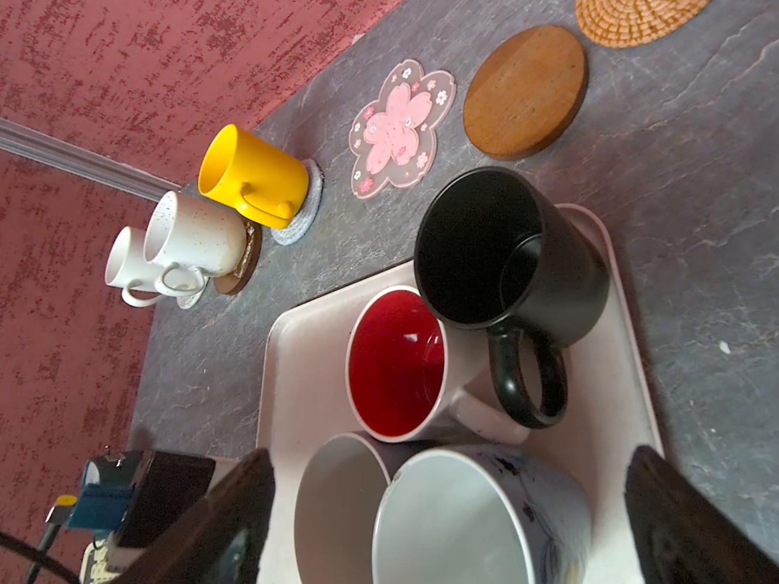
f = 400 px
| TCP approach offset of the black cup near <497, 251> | 190 mm |
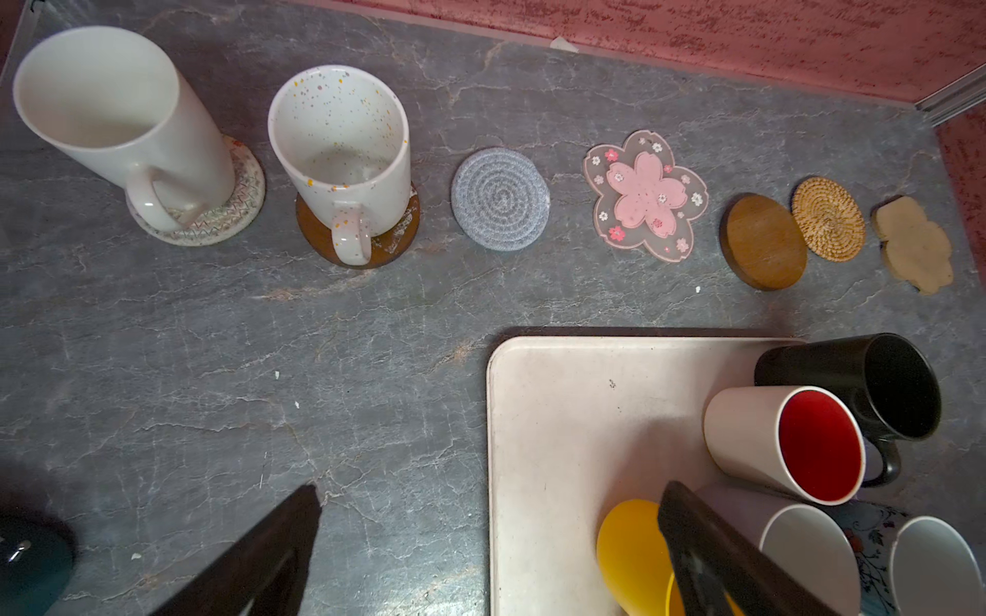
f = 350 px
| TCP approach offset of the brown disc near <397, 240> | 252 mm |
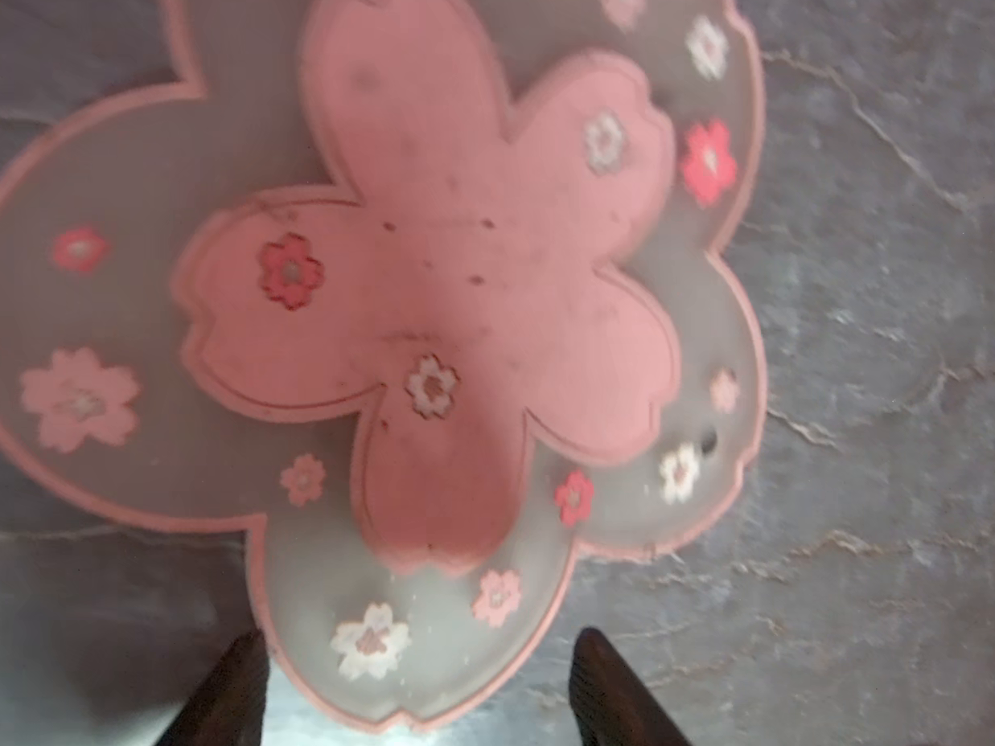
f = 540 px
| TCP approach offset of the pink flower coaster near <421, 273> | 33 mm |
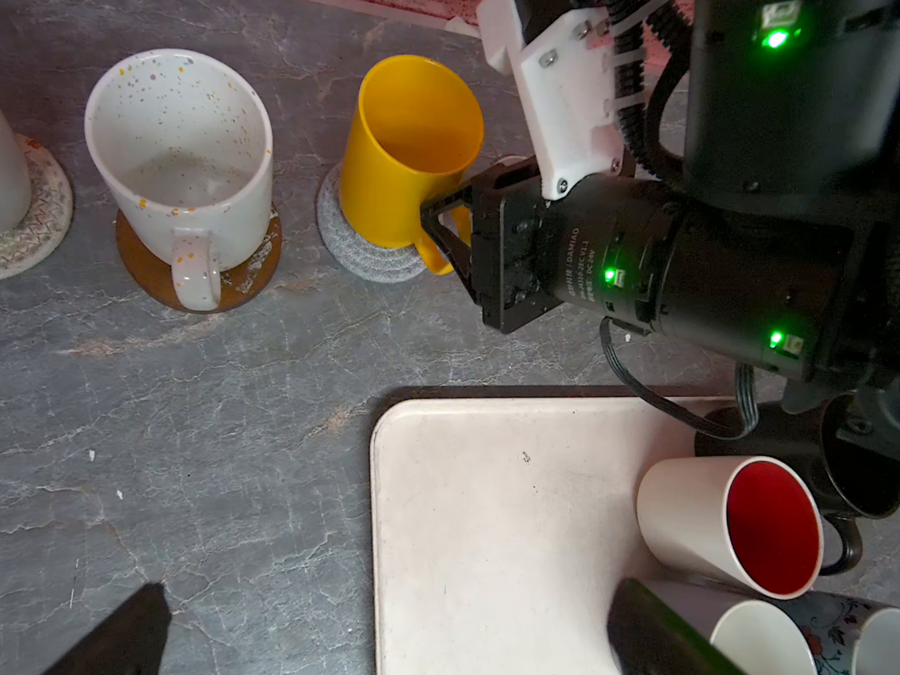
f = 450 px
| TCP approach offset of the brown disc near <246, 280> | 244 mm |
